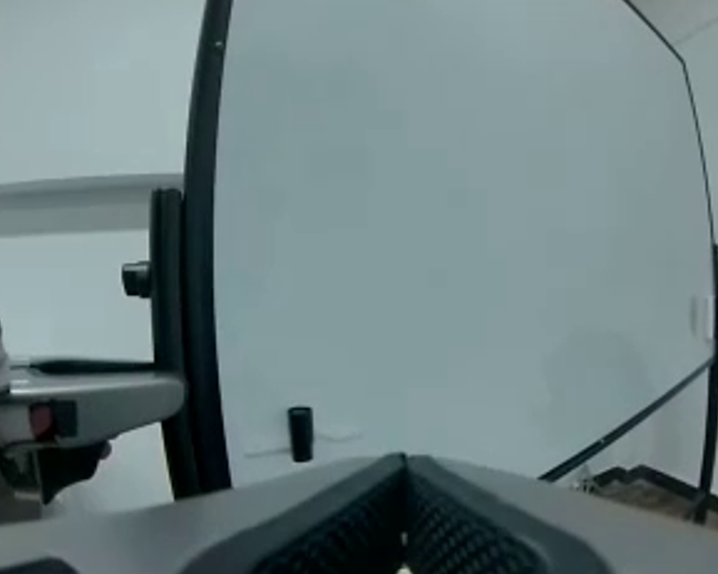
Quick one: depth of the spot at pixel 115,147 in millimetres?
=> 1127
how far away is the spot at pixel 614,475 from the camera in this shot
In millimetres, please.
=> 1557
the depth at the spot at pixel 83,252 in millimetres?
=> 1165
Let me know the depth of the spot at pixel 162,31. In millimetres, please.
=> 1129
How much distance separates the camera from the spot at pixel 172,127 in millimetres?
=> 1142
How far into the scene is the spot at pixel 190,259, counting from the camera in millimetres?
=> 240
